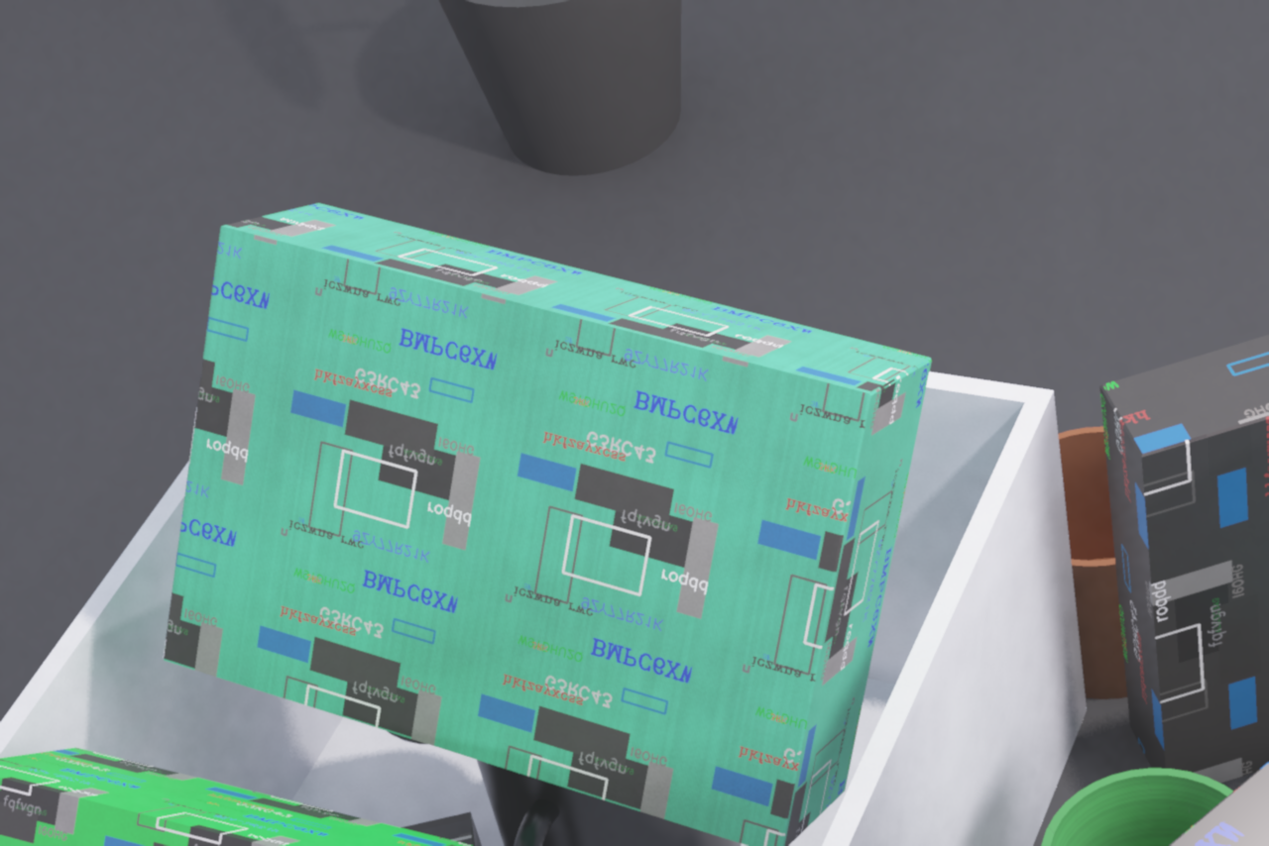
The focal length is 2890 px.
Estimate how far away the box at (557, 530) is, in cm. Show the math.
True span ≈ 23.5 cm
Endpoints: (193, 438), (881, 612)
Span in pixels = √((881 − 193)² + (612 − 438)²) = 710 px
Depth = focal length × true span / span in pixels = 2890 × 23.5 / 710 = 95.7 cm
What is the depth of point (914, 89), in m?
1.445
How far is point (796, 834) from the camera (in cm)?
92.1
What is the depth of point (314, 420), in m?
0.942
